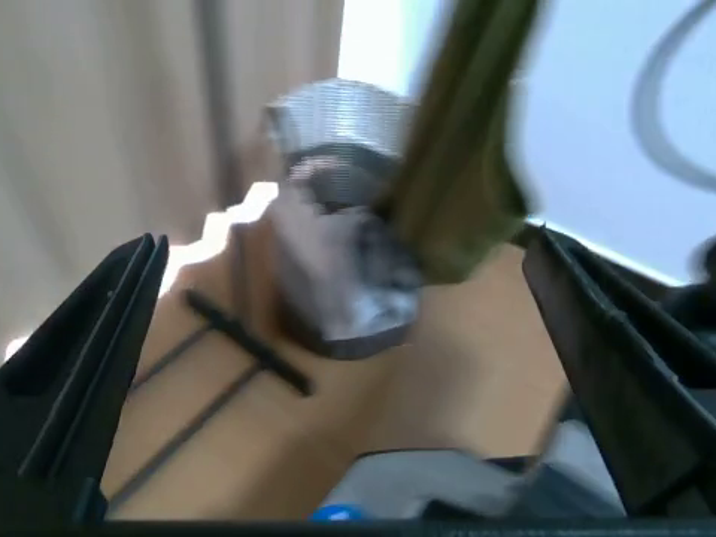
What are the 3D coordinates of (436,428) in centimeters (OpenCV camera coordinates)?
(16.3, 34.2, 105.1)

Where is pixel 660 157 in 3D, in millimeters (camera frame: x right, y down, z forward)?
(649, -241, 1115)

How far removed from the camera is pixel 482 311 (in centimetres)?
129.3

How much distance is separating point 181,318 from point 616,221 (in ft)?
3.581

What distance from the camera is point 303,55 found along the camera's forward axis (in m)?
1.239

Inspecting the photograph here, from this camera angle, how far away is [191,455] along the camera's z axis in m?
0.935

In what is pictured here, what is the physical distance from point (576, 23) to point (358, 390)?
91.0cm

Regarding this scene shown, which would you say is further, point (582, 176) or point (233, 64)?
point (582, 176)

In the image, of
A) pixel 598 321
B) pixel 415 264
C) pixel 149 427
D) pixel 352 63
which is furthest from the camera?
pixel 352 63

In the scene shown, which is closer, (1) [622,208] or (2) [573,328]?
(2) [573,328]

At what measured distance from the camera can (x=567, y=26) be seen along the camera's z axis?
108.1 centimetres

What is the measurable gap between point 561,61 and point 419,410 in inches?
32.84

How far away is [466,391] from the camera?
1120 mm

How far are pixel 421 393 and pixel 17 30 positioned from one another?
39.54 inches

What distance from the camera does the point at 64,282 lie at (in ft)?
3.102

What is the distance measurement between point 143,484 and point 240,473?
0.184 meters

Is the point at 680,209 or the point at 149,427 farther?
the point at 680,209

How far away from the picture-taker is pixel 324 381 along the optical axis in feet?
3.608

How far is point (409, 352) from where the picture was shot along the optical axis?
1.182 meters

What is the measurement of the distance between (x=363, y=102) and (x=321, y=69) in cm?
35.1

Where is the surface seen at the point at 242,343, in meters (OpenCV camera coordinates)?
(-0.276, 0.179, 1.130)

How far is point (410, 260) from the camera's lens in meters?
0.718

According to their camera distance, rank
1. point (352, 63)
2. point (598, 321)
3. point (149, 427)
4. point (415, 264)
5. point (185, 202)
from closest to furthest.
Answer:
1. point (598, 321)
2. point (415, 264)
3. point (149, 427)
4. point (185, 202)
5. point (352, 63)
